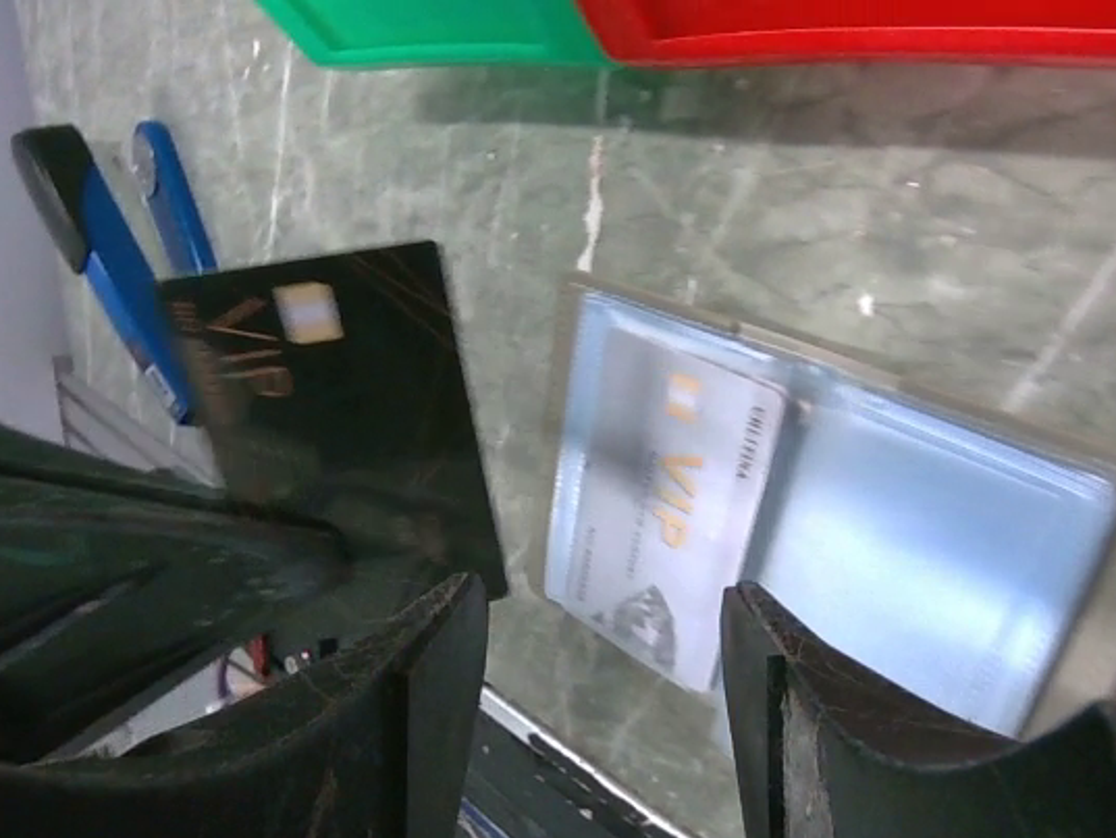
1. After a left-right flip of the picture, where would the dark card at pixel 325,364 sit relative to the silvery card at pixel 682,441: right or left?
right
2. If the arms must not cross, with one working from the image's left and the other from its right, which object goes to the right arm, the dark card at pixel 325,364 or the silvery card at pixel 682,441?
the silvery card
